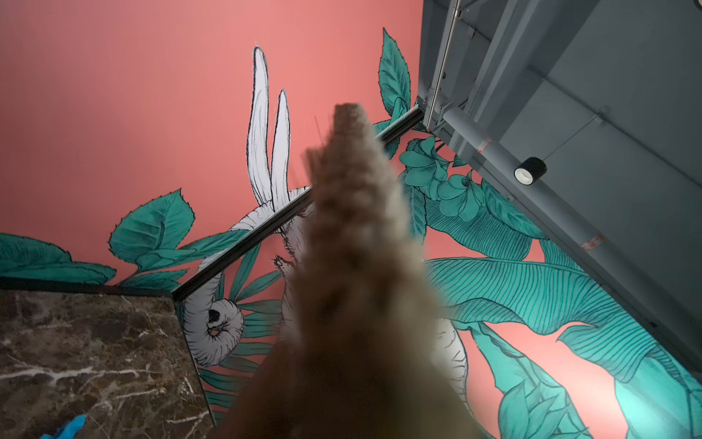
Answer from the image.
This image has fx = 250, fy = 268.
Let me know the depth of pixel column 227, row 245. Tell me briefly. -> Estimated at 75.8 cm.
what is distance of pixel column 531, row 379 to the camera
Tell me briefly. -> Close to 55.5 cm.
From where this photo was taken, how far away is pixel column 400, row 97? Tell me briefly. -> About 75.5 cm.
How far off is pixel column 105, row 97 from whoever took this picture? Tell me briefly. -> Pixel column 105, row 97 sits about 34.4 cm away.
How far away from the viewer does pixel column 359, row 74 sit? Tell me briefly. -> 59.7 cm or so.
